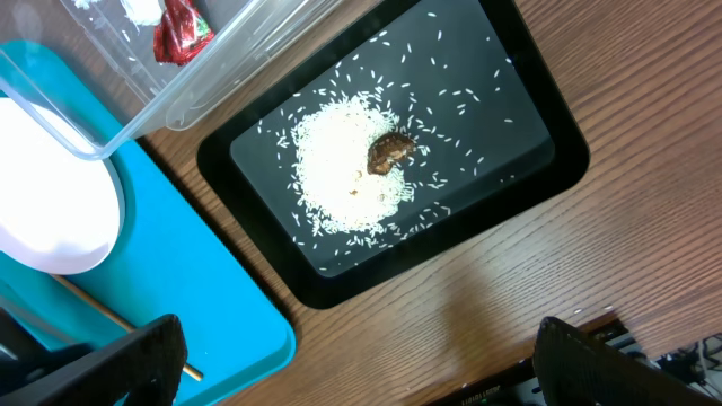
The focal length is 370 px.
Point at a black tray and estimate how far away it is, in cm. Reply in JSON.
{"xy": [514, 125], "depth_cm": 29.8}
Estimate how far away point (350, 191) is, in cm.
33.6
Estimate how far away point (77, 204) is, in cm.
38.2
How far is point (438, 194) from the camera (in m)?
0.327
